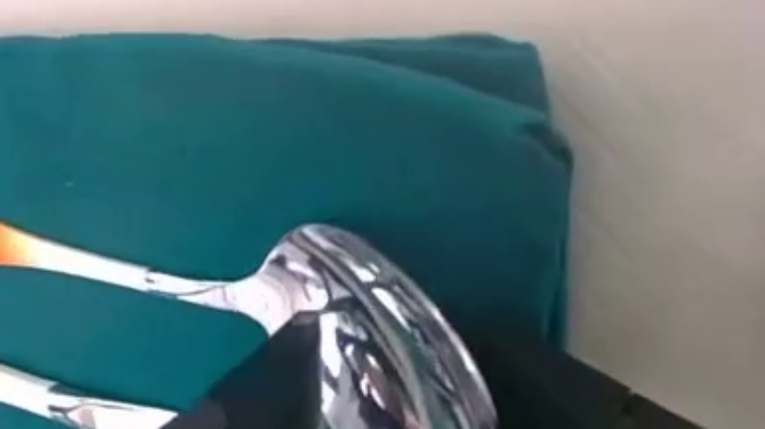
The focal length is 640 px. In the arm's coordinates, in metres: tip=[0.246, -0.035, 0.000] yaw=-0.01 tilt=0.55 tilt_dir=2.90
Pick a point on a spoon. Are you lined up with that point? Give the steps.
Spoon: at (382, 376)
Spot straight below the gripper: (393, 356)
Gap right in the image ≈ 0.003 m
Gap up in the image ≈ 0.001 m
Image right, in the arm's axes = (cos(yaw), sin(yaw)) = (cos(-0.01), sin(-0.01)) = (1.000, -0.010)
Image up, in the arm's axes = (-sin(yaw), cos(yaw)) = (0.010, 1.000)
Move = gap right · image right + gap up · image up = 0.003 · (1.000, -0.010) + 0.001 · (0.010, 1.000) = (0.003, 0.001) m
New position = tip + move = (0.246, -0.035) + (0.003, 0.001) = (0.249, -0.034) m
Distance to move = √(0.003² + 0.001²) = 0.003 m
Lined up (within 0.02 m)? 0.003 < 0.02, so yes
